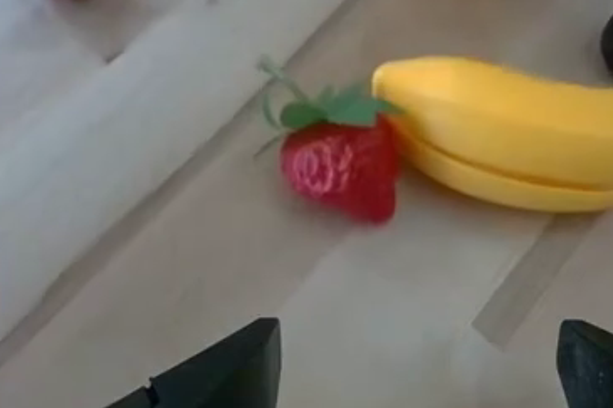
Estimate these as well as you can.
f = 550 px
If I add a logo on one half, which half makes it overlap the banana near 538,143, left or right?
Answer: right
Were the wrist camera rolled upside down about its lens axis, would the banana near 538,143 show up to the left or right of the strawberry near 340,146?
Answer: left
